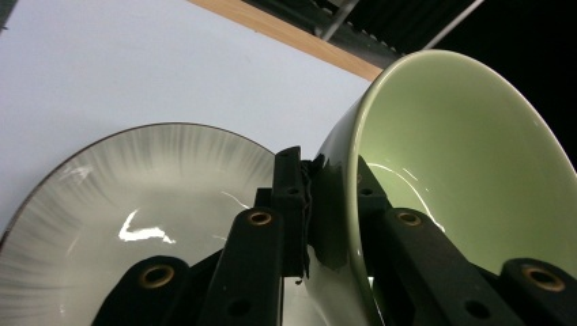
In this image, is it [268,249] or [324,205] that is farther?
[324,205]

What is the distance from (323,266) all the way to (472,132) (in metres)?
0.136

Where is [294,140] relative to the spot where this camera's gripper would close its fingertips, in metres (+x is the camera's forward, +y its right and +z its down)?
(0.179, -0.003, -0.028)

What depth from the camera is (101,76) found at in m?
0.211

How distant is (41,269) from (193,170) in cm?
9.5

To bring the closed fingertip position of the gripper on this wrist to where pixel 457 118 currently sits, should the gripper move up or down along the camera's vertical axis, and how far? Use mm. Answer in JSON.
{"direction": "up", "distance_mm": 32}

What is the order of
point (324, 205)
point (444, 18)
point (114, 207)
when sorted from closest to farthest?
point (324, 205)
point (114, 207)
point (444, 18)

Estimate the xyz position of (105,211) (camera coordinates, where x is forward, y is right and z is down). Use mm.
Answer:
(161, -100, 27)

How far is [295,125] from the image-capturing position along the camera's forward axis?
304 millimetres

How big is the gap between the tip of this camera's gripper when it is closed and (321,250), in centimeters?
3.3

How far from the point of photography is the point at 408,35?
243.3 centimetres

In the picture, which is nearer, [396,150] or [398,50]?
[396,150]

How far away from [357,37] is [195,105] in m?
2.329

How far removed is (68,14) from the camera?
0.735 ft

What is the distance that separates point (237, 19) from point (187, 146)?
26.3 centimetres

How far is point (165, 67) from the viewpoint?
0.249 metres

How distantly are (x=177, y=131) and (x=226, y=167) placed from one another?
4.3cm

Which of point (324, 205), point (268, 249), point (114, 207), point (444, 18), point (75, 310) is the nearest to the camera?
point (268, 249)

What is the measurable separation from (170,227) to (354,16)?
240.9cm

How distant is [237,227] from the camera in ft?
0.228

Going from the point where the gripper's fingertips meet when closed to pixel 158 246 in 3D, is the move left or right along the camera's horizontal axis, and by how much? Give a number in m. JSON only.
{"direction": "left", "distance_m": 0.085}

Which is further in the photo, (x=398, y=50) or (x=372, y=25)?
(x=398, y=50)

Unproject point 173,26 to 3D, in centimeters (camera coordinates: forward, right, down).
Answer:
(28.2, -10.9, -13.1)

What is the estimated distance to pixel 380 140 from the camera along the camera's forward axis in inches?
6.83

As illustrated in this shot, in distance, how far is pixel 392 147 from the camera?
17.9 centimetres

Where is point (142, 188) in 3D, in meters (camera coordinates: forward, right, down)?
(0.179, -0.088, 0.016)

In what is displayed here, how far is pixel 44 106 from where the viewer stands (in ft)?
0.587
